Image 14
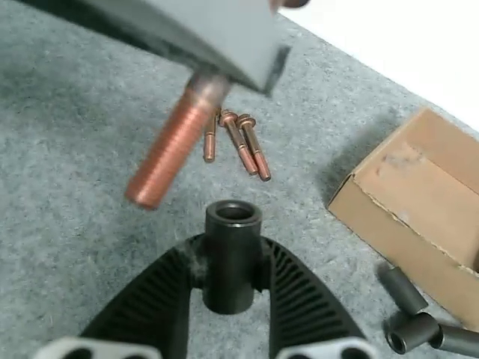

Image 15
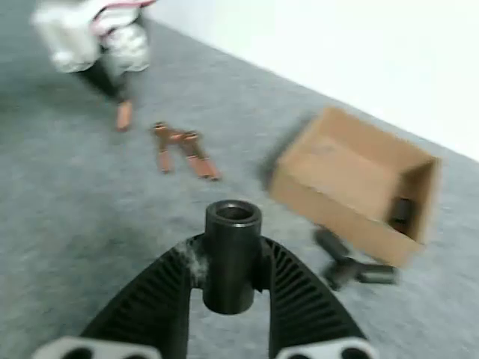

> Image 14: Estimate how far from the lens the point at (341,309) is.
8.8 centimetres
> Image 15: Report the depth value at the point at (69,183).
33.4 centimetres
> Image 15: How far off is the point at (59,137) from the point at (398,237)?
36.4 centimetres
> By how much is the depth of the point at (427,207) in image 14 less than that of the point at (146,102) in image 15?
11.0 centimetres
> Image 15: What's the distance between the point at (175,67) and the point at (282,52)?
17.8 centimetres
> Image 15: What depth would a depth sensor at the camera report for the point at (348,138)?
45.8 centimetres
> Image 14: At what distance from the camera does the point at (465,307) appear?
25.3 centimetres
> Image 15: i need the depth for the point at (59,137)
37.2 centimetres
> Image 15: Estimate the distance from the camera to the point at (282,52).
56.0 centimetres
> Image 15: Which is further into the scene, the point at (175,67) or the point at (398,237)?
the point at (175,67)
